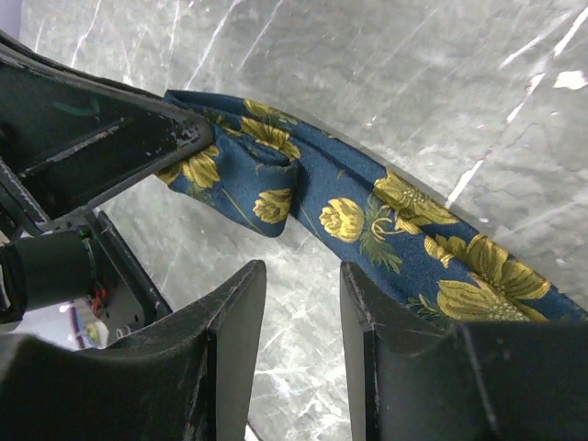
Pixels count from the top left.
Check whether the distance from the camera to the point at (582, 244) exceeds 3 inches. Yes.
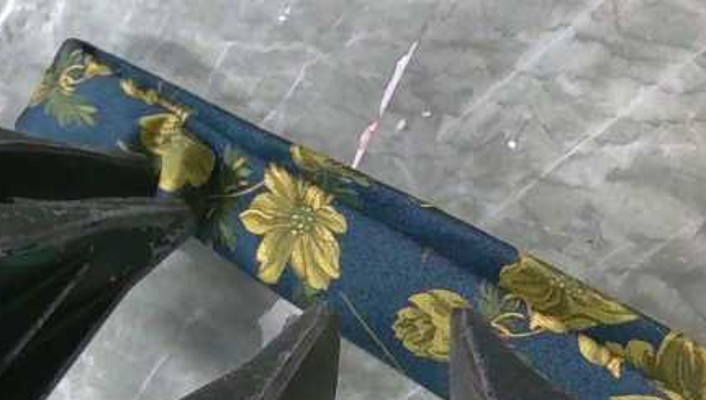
Check whether the distance from the camera to the point at (380, 253) exceeds 10 inches. No.
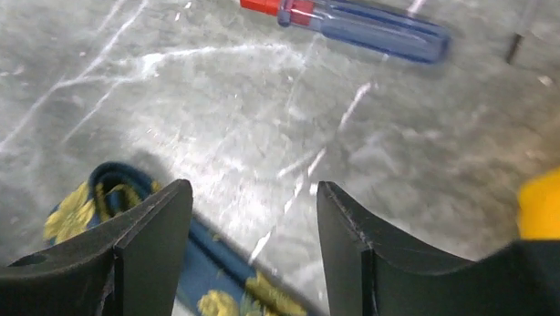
Check whether the distance from the camera to the point at (305, 300) exceeds 4.1 inches. Yes.
